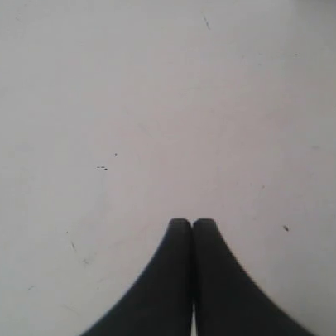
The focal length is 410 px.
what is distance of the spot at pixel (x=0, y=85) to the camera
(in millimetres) 394 mm
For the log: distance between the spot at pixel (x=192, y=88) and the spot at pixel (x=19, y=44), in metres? 0.218 m
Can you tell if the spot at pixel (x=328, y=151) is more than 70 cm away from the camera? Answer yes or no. no
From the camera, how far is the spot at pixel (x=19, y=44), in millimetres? 447 mm
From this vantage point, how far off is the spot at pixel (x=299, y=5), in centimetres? 41.6 cm
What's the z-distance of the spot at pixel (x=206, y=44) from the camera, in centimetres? 39.2 cm
